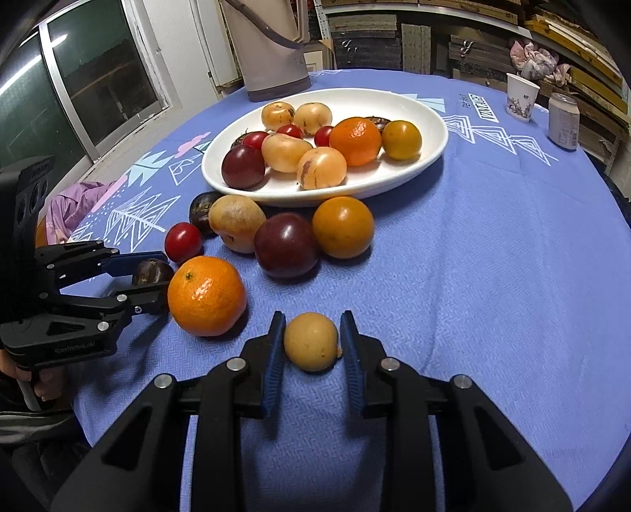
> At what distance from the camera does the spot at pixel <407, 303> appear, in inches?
The camera is 5.0 inches from the spot at pixel <407, 303>.
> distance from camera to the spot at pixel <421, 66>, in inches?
That's 35.4 inches.
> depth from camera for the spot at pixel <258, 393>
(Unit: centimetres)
Depth: 6.7 centimetres.
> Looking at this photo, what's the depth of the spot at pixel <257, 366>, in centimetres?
Looks like 8.0 centimetres.
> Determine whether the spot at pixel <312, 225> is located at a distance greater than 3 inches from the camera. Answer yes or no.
Yes.
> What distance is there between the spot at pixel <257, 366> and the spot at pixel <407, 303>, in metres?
~0.089 metres
